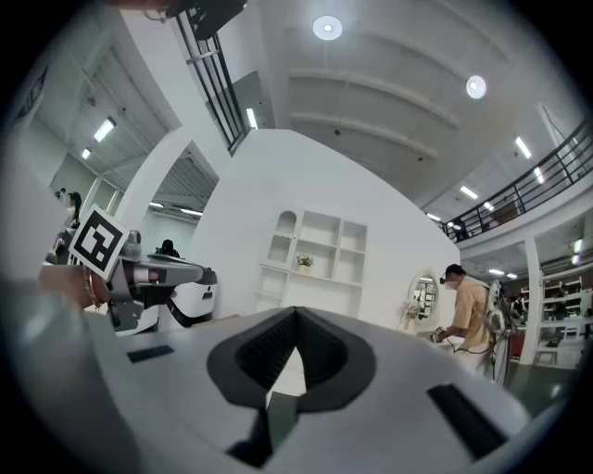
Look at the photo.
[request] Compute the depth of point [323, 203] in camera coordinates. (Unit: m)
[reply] 1.723 m
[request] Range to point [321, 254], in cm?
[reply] 153.2 cm
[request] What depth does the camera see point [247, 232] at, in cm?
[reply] 161.3 cm
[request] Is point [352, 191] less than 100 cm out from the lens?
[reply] no
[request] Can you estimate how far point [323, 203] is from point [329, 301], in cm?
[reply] 116.5 cm
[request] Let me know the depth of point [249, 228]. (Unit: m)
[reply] 1.631 m
